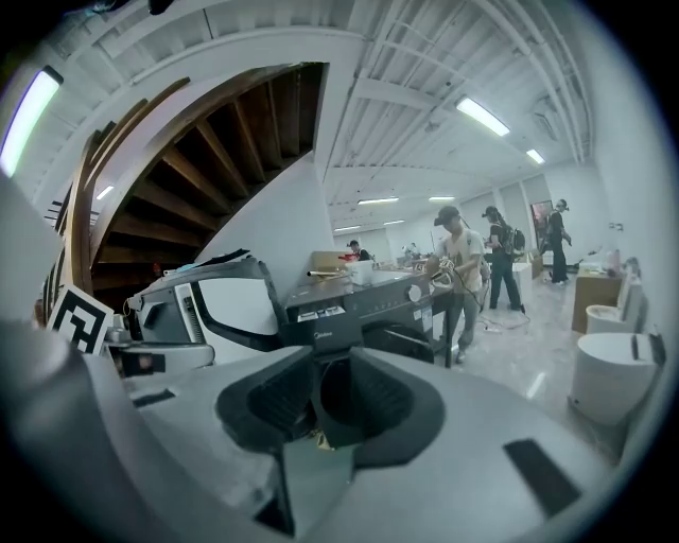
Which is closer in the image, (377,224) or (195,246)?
(195,246)

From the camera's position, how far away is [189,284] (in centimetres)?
51.8

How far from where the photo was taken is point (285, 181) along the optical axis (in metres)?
1.784

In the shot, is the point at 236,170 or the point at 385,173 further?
the point at 385,173

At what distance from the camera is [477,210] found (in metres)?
3.987

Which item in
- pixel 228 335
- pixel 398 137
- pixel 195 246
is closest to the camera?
pixel 228 335

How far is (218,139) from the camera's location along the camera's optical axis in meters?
0.828

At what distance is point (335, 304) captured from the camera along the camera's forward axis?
56.0cm

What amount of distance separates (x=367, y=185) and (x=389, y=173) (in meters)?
0.572

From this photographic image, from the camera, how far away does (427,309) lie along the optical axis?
0.605 metres

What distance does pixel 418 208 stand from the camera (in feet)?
15.672

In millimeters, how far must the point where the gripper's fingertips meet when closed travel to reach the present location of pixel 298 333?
307

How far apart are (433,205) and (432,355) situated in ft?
18.500

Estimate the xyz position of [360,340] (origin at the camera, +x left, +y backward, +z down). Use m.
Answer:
(-0.072, -0.397, 0.185)

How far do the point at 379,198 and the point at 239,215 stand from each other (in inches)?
131.65

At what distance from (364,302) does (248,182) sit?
1.862 metres

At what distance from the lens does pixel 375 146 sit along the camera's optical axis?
2052mm

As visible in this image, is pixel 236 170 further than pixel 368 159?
No

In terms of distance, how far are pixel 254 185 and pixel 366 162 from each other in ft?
6.404

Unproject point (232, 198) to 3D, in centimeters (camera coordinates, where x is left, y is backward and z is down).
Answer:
(111.3, -153.4, -80.4)

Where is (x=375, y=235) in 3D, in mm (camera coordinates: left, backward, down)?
(-1328, -4868, -1093)

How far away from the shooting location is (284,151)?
157.5 cm

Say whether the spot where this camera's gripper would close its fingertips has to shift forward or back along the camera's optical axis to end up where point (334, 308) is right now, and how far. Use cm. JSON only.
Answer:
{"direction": "forward", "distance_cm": 45.4}

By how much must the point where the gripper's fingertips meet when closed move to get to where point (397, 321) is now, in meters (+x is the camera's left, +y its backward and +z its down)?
(-0.254, -0.465, 0.142)

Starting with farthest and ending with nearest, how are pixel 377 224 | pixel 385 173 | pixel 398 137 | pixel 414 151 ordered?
pixel 377 224 → pixel 385 173 → pixel 414 151 → pixel 398 137

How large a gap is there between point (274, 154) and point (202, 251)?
1.344m

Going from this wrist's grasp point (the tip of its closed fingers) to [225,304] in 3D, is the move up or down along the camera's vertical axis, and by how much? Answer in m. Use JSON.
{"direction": "down", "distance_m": 0.087}
